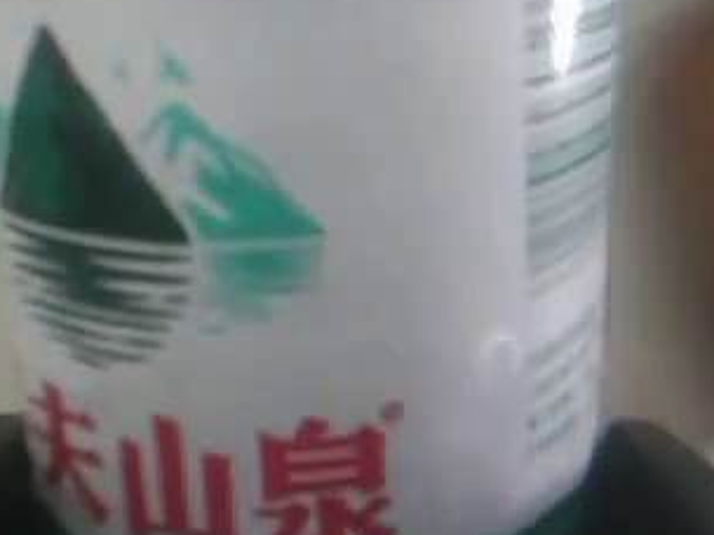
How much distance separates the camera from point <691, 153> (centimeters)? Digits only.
35.5
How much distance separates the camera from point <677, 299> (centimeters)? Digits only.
38.7
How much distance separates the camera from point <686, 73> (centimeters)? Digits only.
35.3
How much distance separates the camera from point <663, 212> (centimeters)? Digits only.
37.6
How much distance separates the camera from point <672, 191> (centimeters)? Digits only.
36.8
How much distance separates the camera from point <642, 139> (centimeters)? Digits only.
37.7
